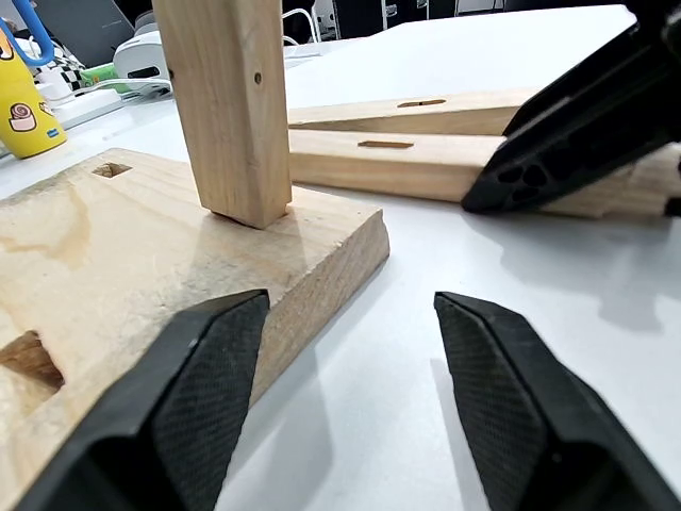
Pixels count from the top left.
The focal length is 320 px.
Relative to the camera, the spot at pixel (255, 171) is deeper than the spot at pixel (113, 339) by 2.1 cm.
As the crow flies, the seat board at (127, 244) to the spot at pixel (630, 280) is 20.4 cm.
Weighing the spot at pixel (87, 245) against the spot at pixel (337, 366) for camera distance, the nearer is the spot at pixel (337, 366).
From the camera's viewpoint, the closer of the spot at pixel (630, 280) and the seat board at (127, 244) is the spot at pixel (630, 280).
